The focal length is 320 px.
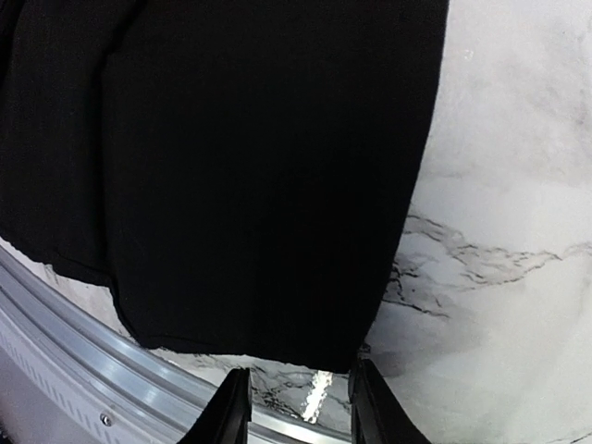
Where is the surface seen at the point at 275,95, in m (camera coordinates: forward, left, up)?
(0.086, 0.004, 0.035)

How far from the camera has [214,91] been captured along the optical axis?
0.294 feet

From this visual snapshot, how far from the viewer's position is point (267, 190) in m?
0.09

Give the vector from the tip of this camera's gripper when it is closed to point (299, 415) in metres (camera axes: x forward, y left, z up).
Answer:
(0.015, -0.003, -0.025)

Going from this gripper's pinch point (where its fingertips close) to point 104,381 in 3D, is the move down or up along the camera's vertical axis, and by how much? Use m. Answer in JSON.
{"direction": "down", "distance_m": 0.045}

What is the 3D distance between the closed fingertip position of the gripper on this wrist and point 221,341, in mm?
32

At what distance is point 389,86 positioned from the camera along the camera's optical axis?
0.08 metres

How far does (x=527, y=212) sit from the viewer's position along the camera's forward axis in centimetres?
7.5

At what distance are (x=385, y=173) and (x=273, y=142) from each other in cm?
3.2

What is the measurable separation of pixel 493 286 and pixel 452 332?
19 millimetres

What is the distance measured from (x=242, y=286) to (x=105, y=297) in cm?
7.8

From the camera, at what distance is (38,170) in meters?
0.13

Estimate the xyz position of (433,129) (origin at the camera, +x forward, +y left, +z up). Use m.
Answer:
(0.080, -0.040, 0.025)

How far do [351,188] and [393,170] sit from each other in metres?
0.01

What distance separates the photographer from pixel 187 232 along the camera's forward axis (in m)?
0.10

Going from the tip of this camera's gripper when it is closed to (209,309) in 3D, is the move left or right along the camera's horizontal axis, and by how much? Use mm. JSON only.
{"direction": "left", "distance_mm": 29}

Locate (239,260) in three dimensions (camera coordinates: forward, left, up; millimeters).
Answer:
(100, 16, -13)

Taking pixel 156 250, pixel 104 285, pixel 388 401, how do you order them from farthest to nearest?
pixel 104 285
pixel 156 250
pixel 388 401

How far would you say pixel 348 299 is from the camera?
93 mm

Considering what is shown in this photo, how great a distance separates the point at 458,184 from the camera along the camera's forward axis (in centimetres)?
8.0

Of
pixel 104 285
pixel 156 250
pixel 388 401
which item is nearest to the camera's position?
pixel 388 401

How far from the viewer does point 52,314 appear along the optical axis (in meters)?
0.16

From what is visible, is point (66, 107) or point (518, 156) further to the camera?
point (66, 107)

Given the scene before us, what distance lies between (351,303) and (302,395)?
0.04m

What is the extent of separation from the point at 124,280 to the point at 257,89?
3.54 inches
